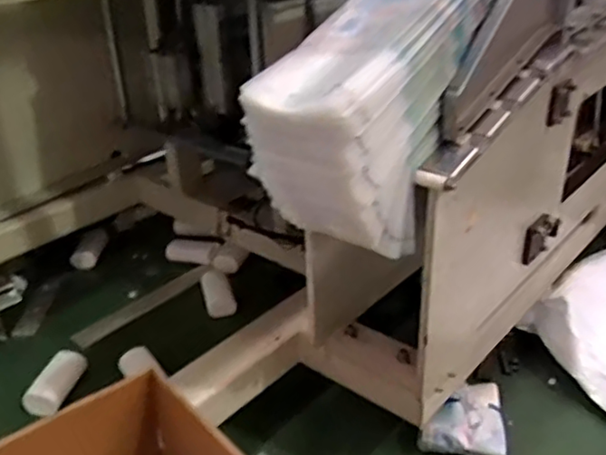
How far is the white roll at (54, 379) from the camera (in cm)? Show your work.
Edge pixels: (77, 351), (31, 415)
True size ≈ 15.1 cm
Apparent size = √((77 - 31)² + (415 - 351)²) = 79 px
Focal length ≈ 630 px
Distance from the camera = focal length · true size / apparent size = 630 · 15.1 / 79 = 120.4 cm
